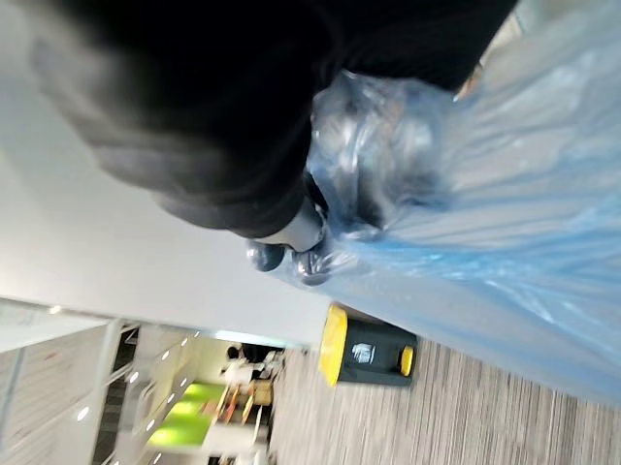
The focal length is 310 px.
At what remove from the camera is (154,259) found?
4.045 feet

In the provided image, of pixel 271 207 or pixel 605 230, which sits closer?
pixel 271 207

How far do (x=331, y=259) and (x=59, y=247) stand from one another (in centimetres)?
129.0

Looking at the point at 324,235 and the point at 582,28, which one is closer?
the point at 324,235

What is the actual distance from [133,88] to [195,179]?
1.7cm

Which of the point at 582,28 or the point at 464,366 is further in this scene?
the point at 464,366

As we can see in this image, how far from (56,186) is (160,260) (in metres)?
0.425

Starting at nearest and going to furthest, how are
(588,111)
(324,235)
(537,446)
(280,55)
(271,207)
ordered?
(280,55)
(271,207)
(324,235)
(588,111)
(537,446)

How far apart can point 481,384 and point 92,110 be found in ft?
3.831

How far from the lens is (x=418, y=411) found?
1191 mm

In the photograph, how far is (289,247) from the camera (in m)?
0.121

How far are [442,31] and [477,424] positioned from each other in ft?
3.727

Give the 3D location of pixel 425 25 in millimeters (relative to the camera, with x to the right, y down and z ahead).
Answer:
(42, -73, 101)

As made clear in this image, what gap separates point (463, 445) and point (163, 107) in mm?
1239

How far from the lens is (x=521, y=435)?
2.591ft

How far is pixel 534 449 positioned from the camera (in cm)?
75.2

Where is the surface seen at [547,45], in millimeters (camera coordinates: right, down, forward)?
(175, -141, 209)

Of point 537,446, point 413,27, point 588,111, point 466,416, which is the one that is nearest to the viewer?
point 413,27

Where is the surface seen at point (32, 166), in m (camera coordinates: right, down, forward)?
(-0.880, -0.268, 1.007)

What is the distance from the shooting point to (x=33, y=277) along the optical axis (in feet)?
3.580

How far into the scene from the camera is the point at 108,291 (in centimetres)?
120.0

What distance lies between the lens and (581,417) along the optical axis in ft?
2.206

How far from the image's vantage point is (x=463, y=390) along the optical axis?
1006 millimetres
